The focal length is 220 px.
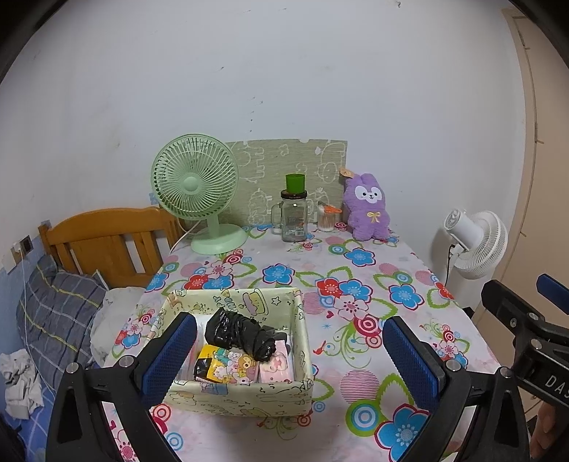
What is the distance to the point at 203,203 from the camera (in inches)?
19.74

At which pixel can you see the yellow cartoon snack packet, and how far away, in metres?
(227, 368), 0.216 metres

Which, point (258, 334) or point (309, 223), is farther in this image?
point (309, 223)

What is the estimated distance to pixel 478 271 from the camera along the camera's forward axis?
57.5 cm

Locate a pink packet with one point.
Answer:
(273, 369)

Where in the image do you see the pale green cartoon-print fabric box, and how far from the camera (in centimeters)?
(234, 394), 17.0 centimeters

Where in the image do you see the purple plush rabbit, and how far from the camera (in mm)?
[368, 207], 628 mm

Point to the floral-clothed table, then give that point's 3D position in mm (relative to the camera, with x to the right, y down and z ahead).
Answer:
(365, 286), at (172, 117, 444)

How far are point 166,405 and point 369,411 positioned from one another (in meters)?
0.278

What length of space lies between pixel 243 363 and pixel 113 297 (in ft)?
1.994

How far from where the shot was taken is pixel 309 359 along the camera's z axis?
0.198m

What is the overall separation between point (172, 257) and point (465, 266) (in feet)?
3.294

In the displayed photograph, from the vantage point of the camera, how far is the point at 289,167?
0.693 m

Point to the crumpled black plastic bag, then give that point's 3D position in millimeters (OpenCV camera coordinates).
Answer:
[242,333], at (-50, 119, 240)

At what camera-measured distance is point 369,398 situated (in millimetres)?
223

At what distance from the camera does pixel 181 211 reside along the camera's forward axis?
509mm

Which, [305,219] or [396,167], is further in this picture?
[396,167]

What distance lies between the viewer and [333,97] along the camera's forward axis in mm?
602

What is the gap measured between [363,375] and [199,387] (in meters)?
0.226

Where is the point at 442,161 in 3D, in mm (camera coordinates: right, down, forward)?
(610, -285, 686)

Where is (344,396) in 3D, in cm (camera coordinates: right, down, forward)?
(8.0, 21.9, 23.2)

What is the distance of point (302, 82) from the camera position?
0.578m
